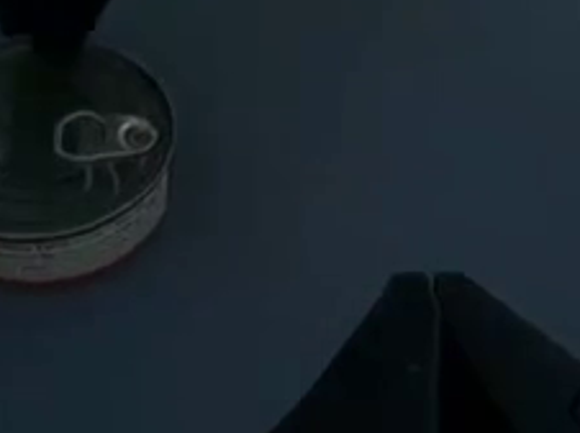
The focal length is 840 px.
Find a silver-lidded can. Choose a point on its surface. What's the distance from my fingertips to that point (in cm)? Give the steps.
Where the fingertips would meet: pixel (428, 311), depth: about 10.9 cm
Silver-lidded can: pixel (37, 142), depth: about 26.5 cm
Ahead = object depth - fingertip depth = 26.5 - 10.9 = 15.6 cm
Right of the fingertips: about -10.8 cm
Down from the fingertips: about -2.7 cm
Total distance = sqrt(ahead^2 + right^2 + down^2) = sqrt(15.6^2 + (-10.8)^2 + (-2.7)^2) = 19.2 cm
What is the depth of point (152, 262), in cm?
28.0
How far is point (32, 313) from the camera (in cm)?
26.1
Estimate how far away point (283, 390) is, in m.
0.260
